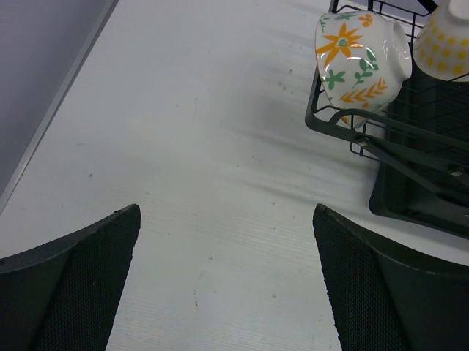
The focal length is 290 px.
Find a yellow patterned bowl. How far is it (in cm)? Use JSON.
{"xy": [363, 58], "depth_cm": 24.0}
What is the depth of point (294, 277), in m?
0.37
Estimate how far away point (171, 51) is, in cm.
45.4
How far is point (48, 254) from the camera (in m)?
0.08
